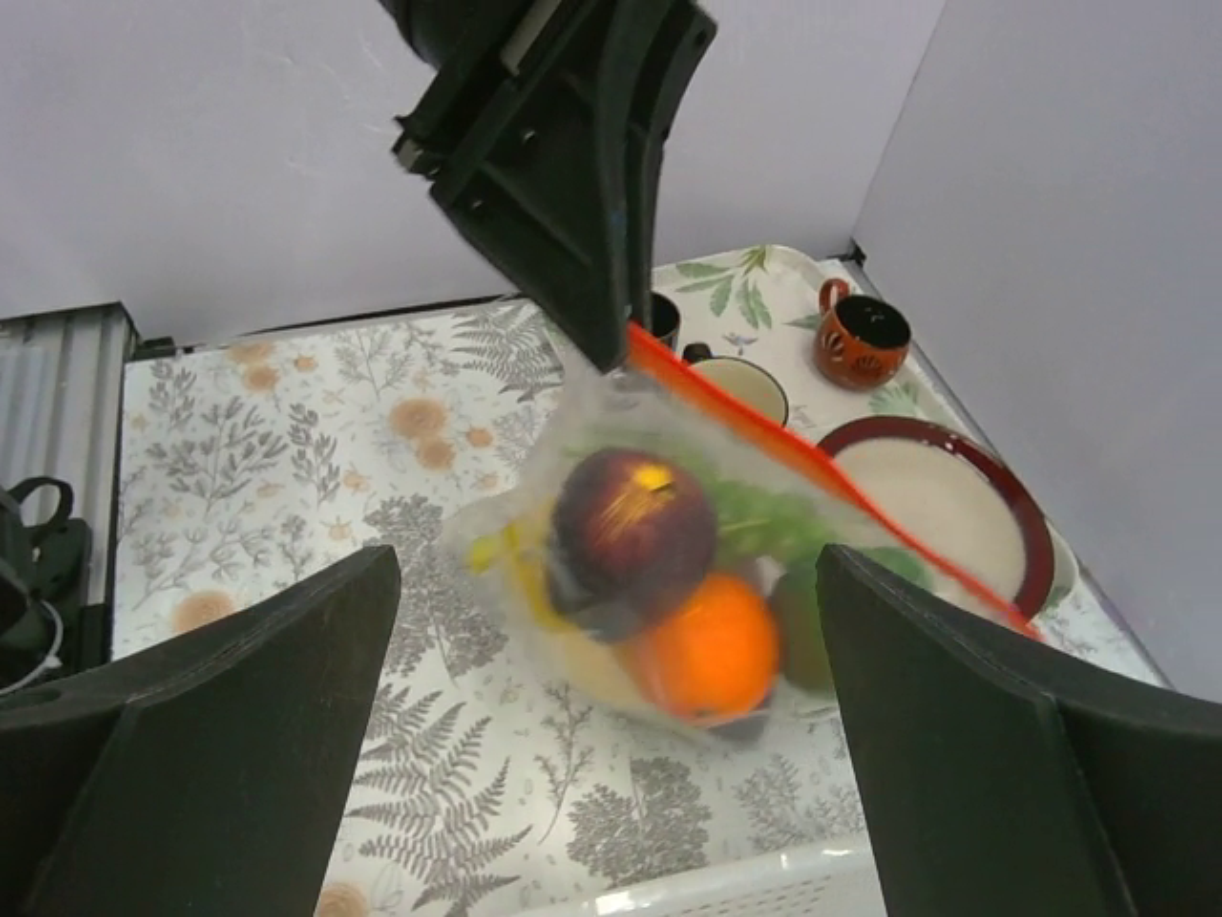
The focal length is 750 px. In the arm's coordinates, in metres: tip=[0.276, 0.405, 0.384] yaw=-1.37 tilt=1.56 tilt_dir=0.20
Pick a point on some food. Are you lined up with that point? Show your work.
Food: at (634, 520)
Where the gripper would land if lowered straight down: (541, 897)
Error right in the picture ≈ 0.021 m
Error up in the picture ≈ 0.084 m
Picture right, in the arm's axes = (cos(yaw), sin(yaw)) = (cos(-1.37), sin(-1.37)) = (0.199, -0.980)
Picture up, in the arm's axes = (-sin(yaw), cos(yaw)) = (0.980, 0.199)
Move = error right × picture right + error up × picture up = 0.021 × (0.199, -0.980) + 0.084 × (0.980, 0.199) = (0.086, -0.004) m
Target = tip + move = (0.276, 0.405) + (0.086, -0.004) = (0.362, 0.401) m
Distance to move = √(0.086² + (-0.004)²) = 0.086 m
Lined up (within 0.02 m)? 0.086 ≥ 0.02, so no
